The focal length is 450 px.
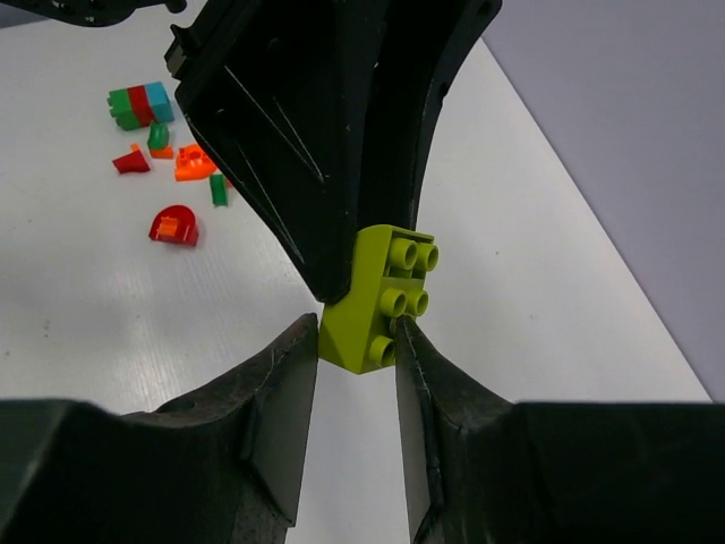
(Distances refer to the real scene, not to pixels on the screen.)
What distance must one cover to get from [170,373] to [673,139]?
540 mm

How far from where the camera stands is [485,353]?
0.47 metres

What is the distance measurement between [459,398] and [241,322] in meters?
0.40

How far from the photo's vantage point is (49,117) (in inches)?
19.99

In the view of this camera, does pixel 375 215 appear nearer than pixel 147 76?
Yes

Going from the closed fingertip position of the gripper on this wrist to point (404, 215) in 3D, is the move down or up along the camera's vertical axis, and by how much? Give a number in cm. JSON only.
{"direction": "up", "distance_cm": 3.8}

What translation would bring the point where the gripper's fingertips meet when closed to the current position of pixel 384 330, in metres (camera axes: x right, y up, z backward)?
(0.010, -0.001, 0.005)

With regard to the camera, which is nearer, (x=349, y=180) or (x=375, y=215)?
(x=349, y=180)

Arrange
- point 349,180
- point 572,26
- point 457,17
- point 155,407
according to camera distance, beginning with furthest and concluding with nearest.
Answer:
point 572,26, point 155,407, point 457,17, point 349,180

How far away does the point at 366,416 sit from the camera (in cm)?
43.7

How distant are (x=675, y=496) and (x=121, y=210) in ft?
1.78

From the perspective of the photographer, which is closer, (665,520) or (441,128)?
(665,520)

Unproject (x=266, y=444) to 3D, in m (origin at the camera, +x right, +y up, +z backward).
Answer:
(-0.018, -0.031, -0.077)

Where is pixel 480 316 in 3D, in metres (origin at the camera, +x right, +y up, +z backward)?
(0.120, -0.052, -0.488)

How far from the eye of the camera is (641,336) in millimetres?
504

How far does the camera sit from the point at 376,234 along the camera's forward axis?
0.14 meters

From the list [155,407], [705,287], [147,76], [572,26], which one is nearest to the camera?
[155,407]

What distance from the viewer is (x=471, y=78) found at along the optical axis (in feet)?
1.99

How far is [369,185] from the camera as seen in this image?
6.82 inches

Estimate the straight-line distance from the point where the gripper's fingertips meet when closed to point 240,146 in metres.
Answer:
0.07

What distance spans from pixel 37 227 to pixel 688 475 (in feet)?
1.88

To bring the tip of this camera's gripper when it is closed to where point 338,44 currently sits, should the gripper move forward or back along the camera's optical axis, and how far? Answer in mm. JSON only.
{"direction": "back", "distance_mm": 26}

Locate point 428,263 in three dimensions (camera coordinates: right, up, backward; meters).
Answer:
(0.020, 0.002, -0.155)

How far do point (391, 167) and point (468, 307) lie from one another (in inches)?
13.57

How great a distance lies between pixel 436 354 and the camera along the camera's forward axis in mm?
106

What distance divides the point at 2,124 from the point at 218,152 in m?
0.52

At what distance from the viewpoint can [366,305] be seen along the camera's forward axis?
0.14 meters
